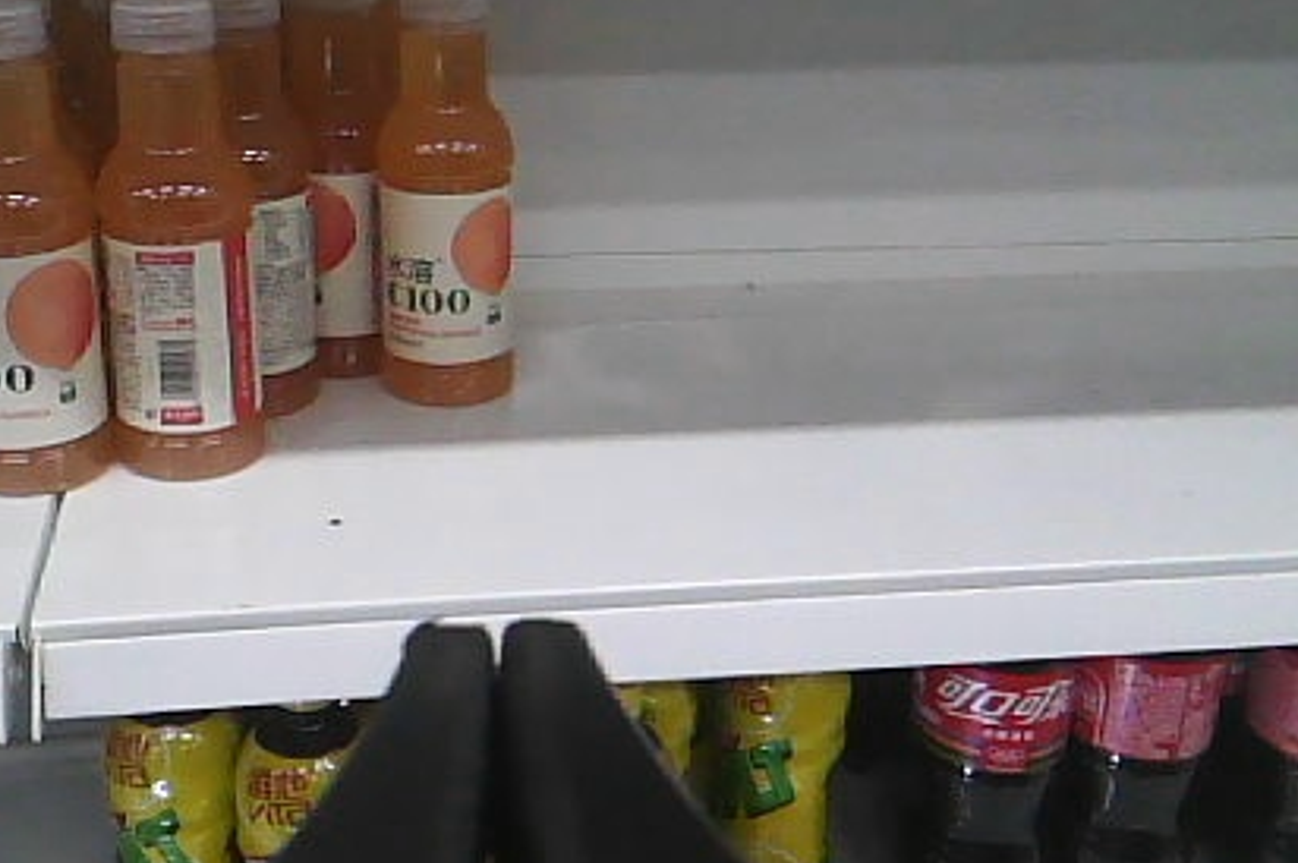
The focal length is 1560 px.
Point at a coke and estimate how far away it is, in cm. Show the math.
Location: (987, 719)
Edge pixels: (917, 793), (1040, 797)
Size in pixels = √((1040 - 917)² + (797 - 793)²) = 123 px
Actual size ≈ 6.0 cm
Distance = focal length · actual size / size in pixels = 1560 · 6.0 / 123 = 76.1 cm
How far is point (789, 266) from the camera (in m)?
0.911
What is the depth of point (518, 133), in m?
0.867
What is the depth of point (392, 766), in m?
0.092
